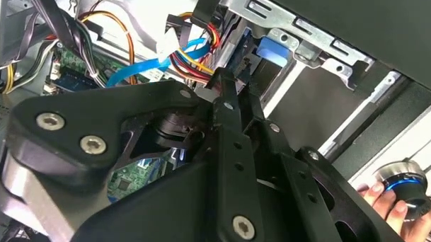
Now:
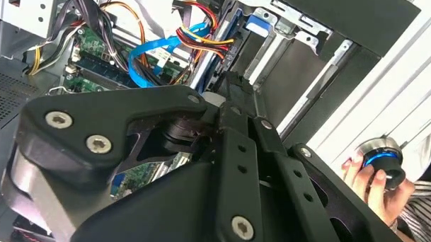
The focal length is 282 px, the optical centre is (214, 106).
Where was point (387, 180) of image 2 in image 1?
[409, 209]
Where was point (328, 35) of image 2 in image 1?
[368, 65]
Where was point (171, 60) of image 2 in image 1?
[166, 77]
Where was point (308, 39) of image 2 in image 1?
[338, 68]
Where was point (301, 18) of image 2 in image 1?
[332, 44]
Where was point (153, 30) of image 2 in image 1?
[145, 43]
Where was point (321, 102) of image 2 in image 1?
[354, 149]
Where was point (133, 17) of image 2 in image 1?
[120, 28]
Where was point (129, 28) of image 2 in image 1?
[117, 41]
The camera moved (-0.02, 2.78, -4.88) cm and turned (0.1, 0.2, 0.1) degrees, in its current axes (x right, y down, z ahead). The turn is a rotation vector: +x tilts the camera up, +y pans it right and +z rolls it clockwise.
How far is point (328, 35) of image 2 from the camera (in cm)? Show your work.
In image 1: (368, 65)
Lens distortion: small
Without the rotation = (368, 65) rotated by (-0.1, -0.2, -0.1) degrees = (367, 65)
Disparity in x = 367 - 328 = 39 px
Pixels from centre = 367 - 214 = 153 px
Depth = (focal length × move right - pixels from centre × move ahead) / disparity = (282 × (-0.02) - 153 × (-4.88)) / 39 = (-5.64 - (-746.64)) / 39 = 741 / 39 = 19.0 cm
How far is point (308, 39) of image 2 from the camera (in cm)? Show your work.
In image 1: (338, 68)
Lens distortion: small
Without the rotation = (338, 68) rotated by (-0.1, -0.2, -0.1) degrees = (337, 68)
Disparity in x = 337 - 308 = 29 px
Pixels from centre = 337 - 214 = 123 px
Depth = (focal length × move right - pixels from centre × move ahead) / disparity = (282 × (-0.02) - 123 × (-4.88)) / 29 = (-5.64 - (-600.24)) / 29 = 594.6 / 29 = 20.5 cm
